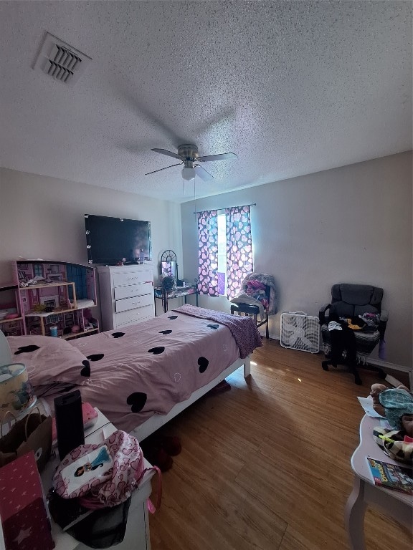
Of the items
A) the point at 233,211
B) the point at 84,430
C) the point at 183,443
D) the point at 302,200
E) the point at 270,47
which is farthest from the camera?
the point at 233,211

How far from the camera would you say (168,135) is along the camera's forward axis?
204 cm

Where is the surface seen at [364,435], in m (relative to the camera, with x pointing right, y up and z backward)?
(0.75, -0.77, -1.04)

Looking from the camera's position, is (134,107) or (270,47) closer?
(270,47)

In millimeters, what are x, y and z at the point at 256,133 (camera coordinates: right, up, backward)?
(466, 1324, -2039)

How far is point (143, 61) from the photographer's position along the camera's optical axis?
1.26m

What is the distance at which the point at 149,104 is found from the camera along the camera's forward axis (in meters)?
1.62

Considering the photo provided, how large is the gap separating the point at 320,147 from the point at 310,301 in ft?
6.68

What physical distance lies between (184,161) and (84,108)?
0.91m

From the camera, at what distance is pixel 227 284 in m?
4.20

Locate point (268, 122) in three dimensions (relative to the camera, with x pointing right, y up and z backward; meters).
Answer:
(0.53, 1.31, -1.88)

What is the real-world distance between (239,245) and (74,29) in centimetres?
316

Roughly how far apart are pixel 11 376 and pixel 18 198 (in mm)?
2698

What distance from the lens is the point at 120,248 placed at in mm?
3580

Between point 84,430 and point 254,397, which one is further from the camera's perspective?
point 254,397

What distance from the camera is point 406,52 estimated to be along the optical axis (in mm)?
1252

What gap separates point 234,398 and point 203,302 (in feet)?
8.42

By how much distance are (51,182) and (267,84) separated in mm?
2964

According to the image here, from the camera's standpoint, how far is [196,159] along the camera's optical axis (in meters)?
2.16

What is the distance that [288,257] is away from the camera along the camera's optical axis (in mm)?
3432

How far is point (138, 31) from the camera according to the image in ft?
3.59

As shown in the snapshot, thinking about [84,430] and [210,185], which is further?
[210,185]

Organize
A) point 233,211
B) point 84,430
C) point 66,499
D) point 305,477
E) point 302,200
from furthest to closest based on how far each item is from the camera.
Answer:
point 233,211, point 302,200, point 305,477, point 84,430, point 66,499
